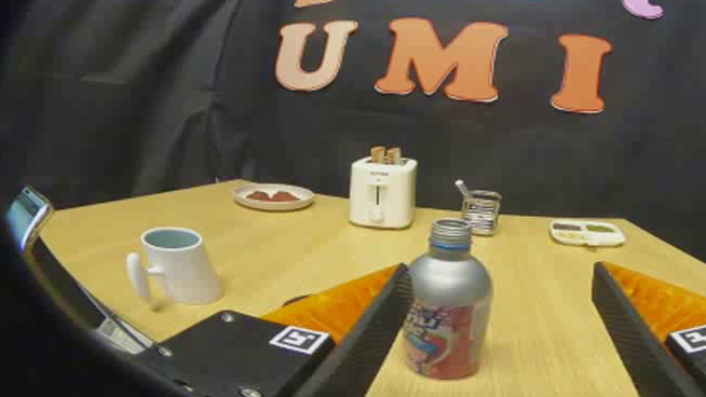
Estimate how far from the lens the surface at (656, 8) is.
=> 22.6 inches
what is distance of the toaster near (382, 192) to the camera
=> 31.0 inches
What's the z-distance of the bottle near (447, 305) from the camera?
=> 9.6 inches
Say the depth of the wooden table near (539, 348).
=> 12.2 inches
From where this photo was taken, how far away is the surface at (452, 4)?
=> 34.2 inches
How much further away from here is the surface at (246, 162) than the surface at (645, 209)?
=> 22.8 inches
